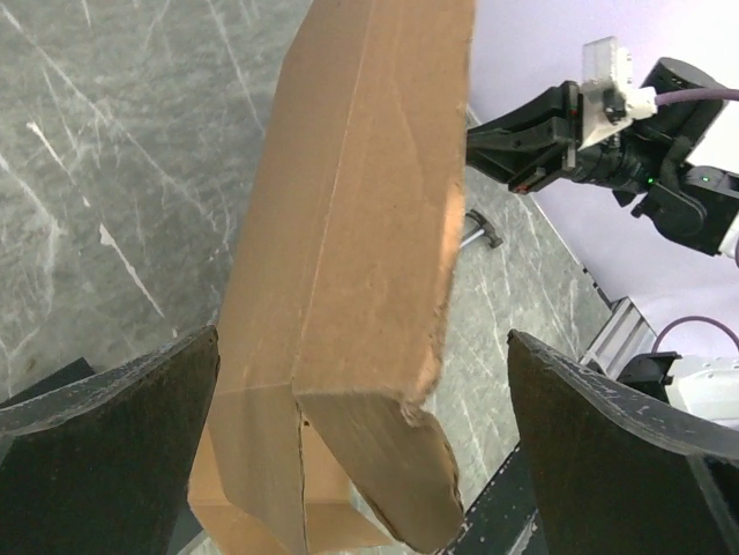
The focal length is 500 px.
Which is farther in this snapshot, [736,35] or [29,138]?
[736,35]

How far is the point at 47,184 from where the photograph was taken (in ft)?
1.44

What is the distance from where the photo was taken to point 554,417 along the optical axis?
0.349 ft

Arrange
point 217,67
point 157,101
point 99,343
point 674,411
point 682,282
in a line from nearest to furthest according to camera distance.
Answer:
point 674,411 → point 99,343 → point 157,101 → point 217,67 → point 682,282

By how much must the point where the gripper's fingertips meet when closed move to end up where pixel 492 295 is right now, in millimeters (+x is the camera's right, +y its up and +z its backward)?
(170, -6, -523)

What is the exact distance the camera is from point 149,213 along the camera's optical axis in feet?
1.56

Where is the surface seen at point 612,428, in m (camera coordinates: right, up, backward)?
(0.040, -0.025, -0.080)

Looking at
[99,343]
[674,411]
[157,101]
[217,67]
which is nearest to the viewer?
[674,411]

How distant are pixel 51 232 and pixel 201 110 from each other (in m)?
0.21

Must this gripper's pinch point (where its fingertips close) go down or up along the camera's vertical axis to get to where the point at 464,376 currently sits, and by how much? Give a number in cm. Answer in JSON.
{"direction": "down", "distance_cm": 9.9}

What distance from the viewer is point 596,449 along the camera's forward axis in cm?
8.6

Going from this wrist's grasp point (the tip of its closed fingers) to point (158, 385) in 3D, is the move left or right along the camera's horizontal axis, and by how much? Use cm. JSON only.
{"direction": "left", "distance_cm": 4.4}

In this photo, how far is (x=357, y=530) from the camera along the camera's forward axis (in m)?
0.41

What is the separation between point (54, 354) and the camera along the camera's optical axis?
1.284 feet

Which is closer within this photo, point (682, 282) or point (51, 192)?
point (51, 192)

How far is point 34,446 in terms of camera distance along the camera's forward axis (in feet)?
0.23

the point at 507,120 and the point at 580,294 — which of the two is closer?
the point at 507,120

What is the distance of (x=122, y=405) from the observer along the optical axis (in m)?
0.10

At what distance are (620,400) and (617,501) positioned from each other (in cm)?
1.9

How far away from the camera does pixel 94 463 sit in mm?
86

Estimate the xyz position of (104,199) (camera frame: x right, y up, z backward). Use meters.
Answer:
(-0.242, 0.071, -0.459)

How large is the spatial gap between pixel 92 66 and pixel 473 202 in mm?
499

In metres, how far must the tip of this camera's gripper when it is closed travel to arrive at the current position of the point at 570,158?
0.34

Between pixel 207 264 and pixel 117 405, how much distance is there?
16.04 inches

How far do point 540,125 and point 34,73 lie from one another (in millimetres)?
470

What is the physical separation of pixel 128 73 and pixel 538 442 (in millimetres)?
561

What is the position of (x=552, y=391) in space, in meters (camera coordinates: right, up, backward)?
(0.040, -0.025, -0.107)
